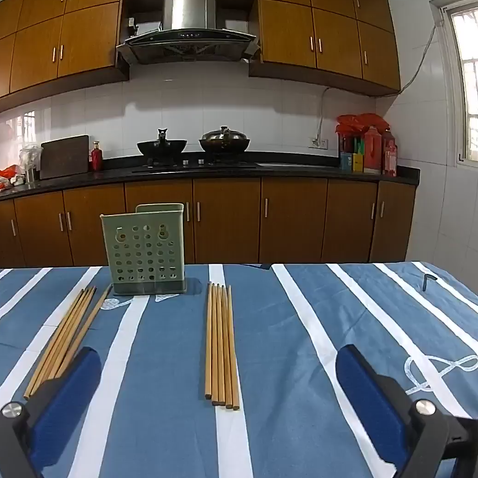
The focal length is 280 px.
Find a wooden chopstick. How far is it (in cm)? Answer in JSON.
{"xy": [87, 325], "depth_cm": 37.0}
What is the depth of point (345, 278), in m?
0.528
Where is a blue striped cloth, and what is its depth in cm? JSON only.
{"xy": [158, 470], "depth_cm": 18.6}
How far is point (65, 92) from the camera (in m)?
1.583
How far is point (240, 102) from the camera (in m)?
1.776
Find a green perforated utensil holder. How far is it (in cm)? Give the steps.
Position in the image: (143, 242)
Edge pixels: (106, 251), (183, 248)
Size in the image = sqrt((183 - 106)^2 + (251 - 248)^2) = 77 px
Physical size: about 12.5 cm
Depth = focal length * physical size / size in the image = 280 * 12.5 / 77 = 45.5 cm
